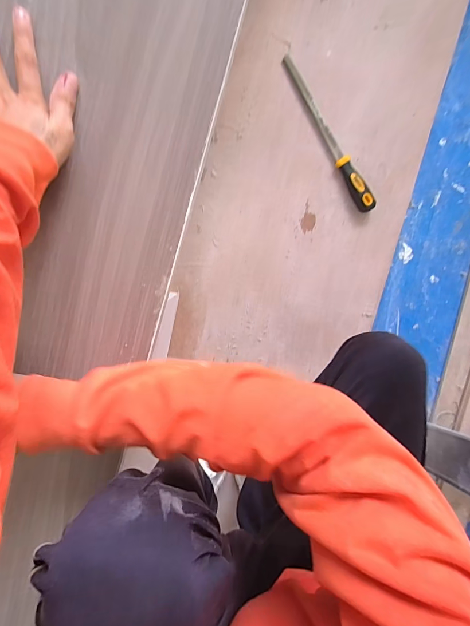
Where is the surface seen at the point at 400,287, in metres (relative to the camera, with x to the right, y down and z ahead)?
(0.342, -0.053, 0.690)

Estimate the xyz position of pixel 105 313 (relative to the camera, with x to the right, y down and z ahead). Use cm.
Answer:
(-12.9, 0.0, 33.2)

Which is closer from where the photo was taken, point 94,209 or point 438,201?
point 94,209

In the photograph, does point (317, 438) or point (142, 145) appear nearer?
point (317, 438)

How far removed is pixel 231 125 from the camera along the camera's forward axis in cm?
59.7

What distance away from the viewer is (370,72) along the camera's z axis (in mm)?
607

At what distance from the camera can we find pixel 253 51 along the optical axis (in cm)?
58.3

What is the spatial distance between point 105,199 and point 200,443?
23.8 centimetres

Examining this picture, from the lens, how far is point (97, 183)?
319 millimetres

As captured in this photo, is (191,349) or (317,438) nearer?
(317,438)

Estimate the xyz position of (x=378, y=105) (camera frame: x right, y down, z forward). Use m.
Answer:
(0.265, -0.383, 0.617)

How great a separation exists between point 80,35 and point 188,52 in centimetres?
9.7

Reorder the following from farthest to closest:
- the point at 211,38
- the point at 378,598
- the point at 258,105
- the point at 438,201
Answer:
the point at 438,201
the point at 258,105
the point at 211,38
the point at 378,598

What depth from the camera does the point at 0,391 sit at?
0.620 ft

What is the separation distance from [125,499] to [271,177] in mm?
559

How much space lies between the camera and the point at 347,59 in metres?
0.600

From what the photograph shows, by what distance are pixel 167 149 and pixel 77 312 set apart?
180 mm

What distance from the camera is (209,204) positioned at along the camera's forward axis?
2.004ft

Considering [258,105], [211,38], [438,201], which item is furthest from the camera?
[438,201]

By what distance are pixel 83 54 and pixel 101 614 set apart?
41.5 centimetres

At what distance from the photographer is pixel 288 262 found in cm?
63.6

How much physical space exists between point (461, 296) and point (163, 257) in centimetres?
66.7

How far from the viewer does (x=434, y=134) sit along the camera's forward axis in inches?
25.63
